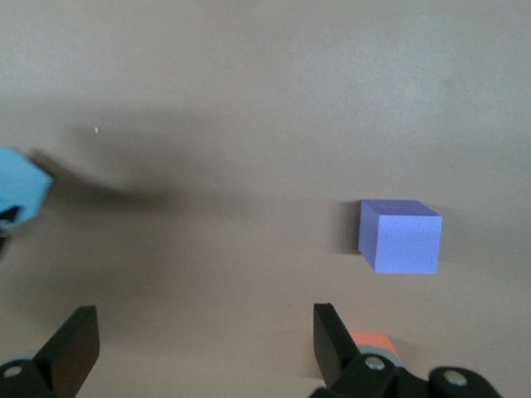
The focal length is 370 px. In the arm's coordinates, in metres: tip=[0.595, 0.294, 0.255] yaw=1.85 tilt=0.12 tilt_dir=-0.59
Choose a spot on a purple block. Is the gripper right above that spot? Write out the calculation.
Purple block: at (400, 234)
Where the gripper would land: (239, 187)
Gap right in the picture ≈ 0.158 m
Gap up in the picture ≈ -0.034 m
Picture right, in the arm's axes = (cos(yaw), sin(yaw)) = (cos(1.85), sin(1.85)) = (-0.276, 0.961)
Picture up, in the arm's axes = (-sin(yaw), cos(yaw)) = (-0.961, -0.276)
Move = gap right × picture right + gap up × picture up = 0.158 × (-0.276, 0.961) + (-0.034) × (-0.961, -0.276) = (-0.011, 0.161) m
Goal = tip + move = (0.595, 0.294) + (-0.011, 0.161) = (0.584, 0.455) m
Length of the move = √((-0.011)² + 0.161²) = 0.161 m
Lined up (within 0.02 m)? 0.161 ≥ 0.02, so no
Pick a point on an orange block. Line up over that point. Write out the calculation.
Orange block: at (372, 339)
Where the gripper would land: (239, 187)
Gap right in the picture ≈ 0.157 m
Gap up in the picture ≈ -0.184 m
Picture right, in the arm's axes = (cos(yaw), sin(yaw)) = (cos(1.85), sin(1.85)) = (-0.276, 0.961)
Picture up, in the arm's axes = (-sin(yaw), cos(yaw)) = (-0.961, -0.276)
Move = gap right × picture right + gap up × picture up = 0.157 × (-0.276, 0.961) + (-0.184) × (-0.961, -0.276) = (0.133, 0.202) m
Goal = tip + move = (0.595, 0.294) + (0.133, 0.202) = (0.728, 0.496) m
Length of the move = √(0.133² + 0.202²) = 0.242 m
Lined up to begin with (within 0.02 m)? 0.242 ≥ 0.02, so no
